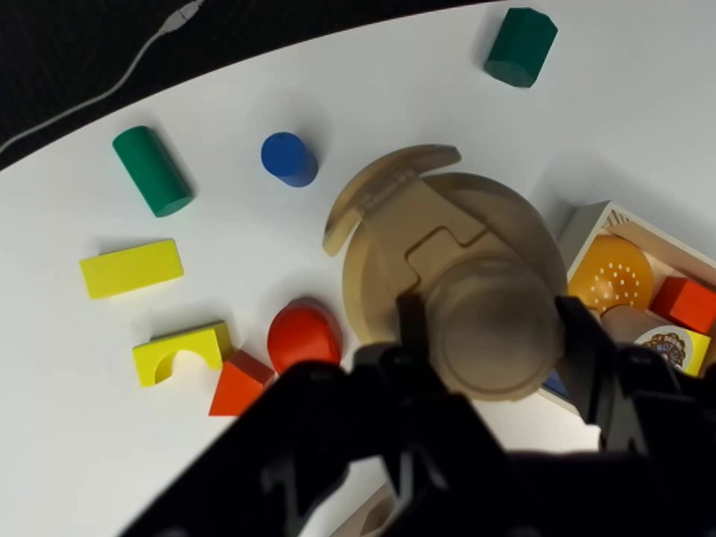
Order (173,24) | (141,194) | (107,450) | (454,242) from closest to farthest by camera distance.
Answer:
1. (454,242)
2. (141,194)
3. (107,450)
4. (173,24)

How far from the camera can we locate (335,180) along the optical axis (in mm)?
411

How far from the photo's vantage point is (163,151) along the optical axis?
40.7 cm

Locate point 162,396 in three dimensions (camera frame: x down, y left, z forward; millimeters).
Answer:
(98, 149, 426)

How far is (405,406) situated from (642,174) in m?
0.377

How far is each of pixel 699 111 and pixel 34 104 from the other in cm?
119.5

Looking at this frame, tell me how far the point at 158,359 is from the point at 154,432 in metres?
0.070

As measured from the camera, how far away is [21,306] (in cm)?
42.6

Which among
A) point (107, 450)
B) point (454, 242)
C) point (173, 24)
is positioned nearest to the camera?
point (454, 242)

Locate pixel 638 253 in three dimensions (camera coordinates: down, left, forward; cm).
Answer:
(-1.1, -20.4, 38.8)

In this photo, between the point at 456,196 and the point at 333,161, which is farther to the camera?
the point at 333,161

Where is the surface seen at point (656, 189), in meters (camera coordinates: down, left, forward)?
(-0.060, -0.225, 0.402)

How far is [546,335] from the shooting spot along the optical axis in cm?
14.2

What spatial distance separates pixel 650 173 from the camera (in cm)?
40.2

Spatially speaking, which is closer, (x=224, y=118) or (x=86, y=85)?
(x=224, y=118)

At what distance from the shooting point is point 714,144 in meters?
0.398

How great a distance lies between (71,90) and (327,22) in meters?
0.535

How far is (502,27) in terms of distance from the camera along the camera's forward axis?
1.271 ft

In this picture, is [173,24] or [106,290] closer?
[106,290]

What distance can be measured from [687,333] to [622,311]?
0.044 m

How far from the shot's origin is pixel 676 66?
397mm

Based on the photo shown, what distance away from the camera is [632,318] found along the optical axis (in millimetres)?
367

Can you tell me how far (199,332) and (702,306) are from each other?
357mm
